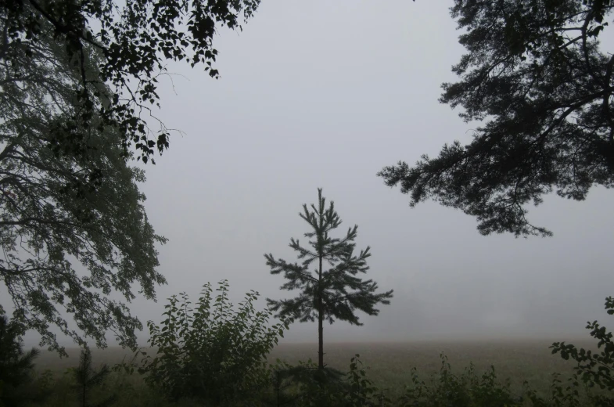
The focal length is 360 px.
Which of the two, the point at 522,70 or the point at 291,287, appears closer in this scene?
the point at 522,70

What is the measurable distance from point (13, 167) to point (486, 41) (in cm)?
1386

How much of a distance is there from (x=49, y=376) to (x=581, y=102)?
45.1 feet

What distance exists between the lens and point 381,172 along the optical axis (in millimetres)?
8578

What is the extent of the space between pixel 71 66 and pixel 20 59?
1955 millimetres

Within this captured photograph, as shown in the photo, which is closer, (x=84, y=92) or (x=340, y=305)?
(x=84, y=92)

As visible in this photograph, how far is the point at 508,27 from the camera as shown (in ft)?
16.5

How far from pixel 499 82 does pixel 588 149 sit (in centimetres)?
246

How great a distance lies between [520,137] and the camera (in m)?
7.89

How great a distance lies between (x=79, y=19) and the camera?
14.1 ft

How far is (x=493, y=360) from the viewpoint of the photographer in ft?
71.3

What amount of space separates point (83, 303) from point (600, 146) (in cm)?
1382

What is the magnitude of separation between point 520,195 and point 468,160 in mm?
1843

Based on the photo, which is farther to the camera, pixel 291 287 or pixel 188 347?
pixel 291 287

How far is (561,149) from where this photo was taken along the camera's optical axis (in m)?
8.49

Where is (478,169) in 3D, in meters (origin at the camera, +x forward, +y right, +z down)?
(8.20, 3.91, -0.78)

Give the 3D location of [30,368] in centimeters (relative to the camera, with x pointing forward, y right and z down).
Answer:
(352, -271, 161)

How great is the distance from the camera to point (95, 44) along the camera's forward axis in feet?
13.4

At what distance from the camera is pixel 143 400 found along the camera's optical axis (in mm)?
6754

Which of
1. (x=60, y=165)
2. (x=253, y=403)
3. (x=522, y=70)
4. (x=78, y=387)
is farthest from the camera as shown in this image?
(x=60, y=165)

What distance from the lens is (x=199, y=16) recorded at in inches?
187

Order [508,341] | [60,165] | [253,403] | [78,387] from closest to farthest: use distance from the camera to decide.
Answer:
[78,387]
[253,403]
[60,165]
[508,341]

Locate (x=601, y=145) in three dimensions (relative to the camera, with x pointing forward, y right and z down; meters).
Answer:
(7.50, 6.15, -1.22)
